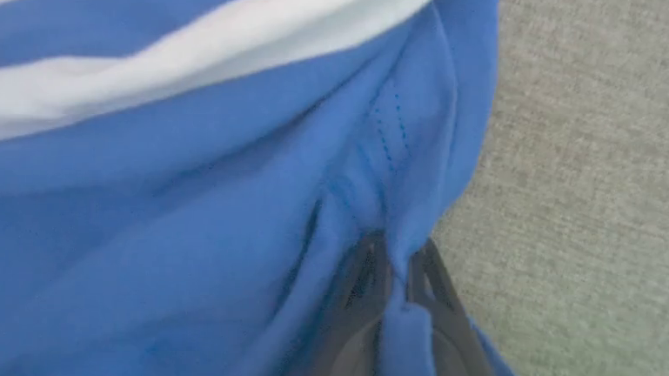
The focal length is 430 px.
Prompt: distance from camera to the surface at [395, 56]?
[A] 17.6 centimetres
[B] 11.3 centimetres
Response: B

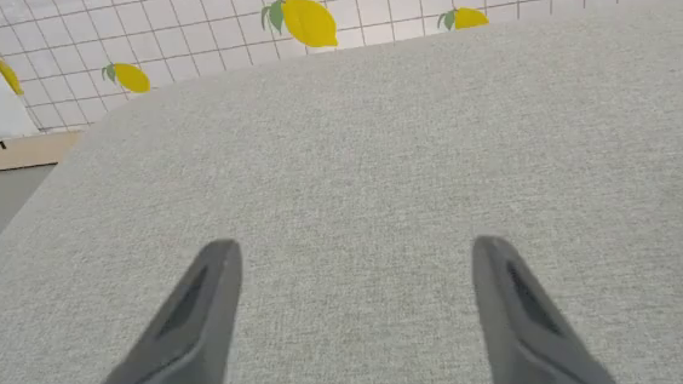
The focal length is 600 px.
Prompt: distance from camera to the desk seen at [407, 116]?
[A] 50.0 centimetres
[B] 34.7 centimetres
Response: B

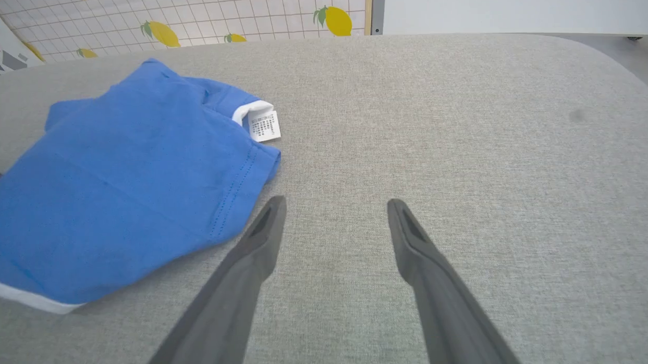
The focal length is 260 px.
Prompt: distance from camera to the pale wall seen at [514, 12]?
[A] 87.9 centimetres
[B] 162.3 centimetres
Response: A

